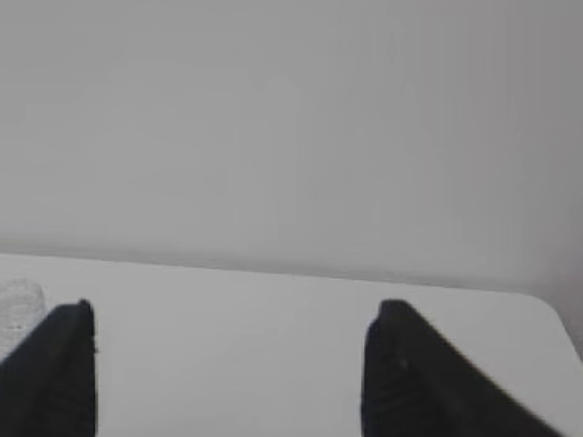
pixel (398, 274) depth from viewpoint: 0.759 meters
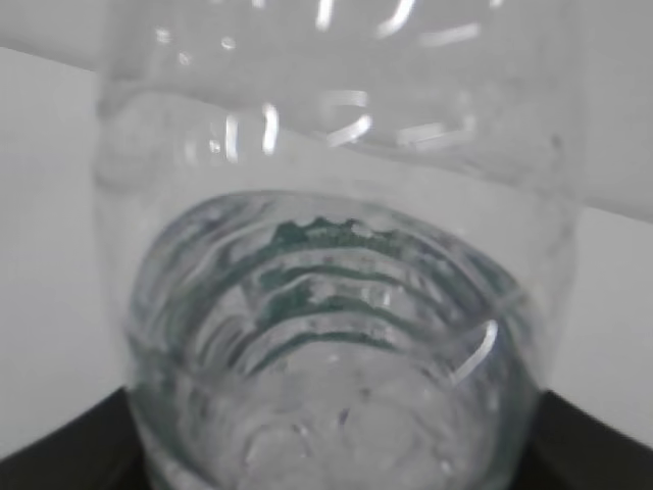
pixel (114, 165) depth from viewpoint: 0.371 meters
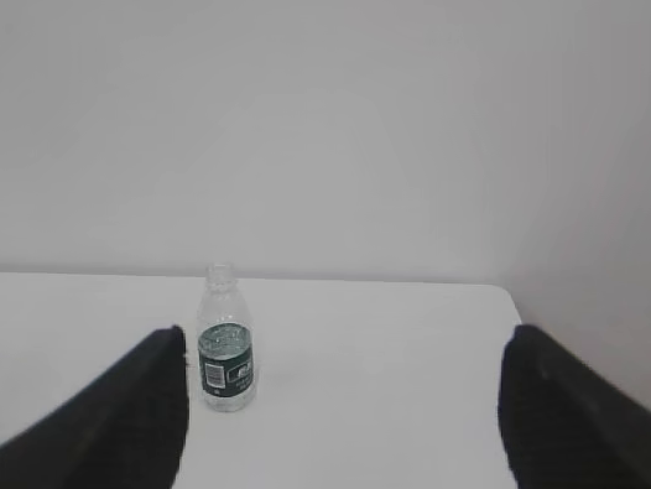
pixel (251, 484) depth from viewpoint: 0.610 meters
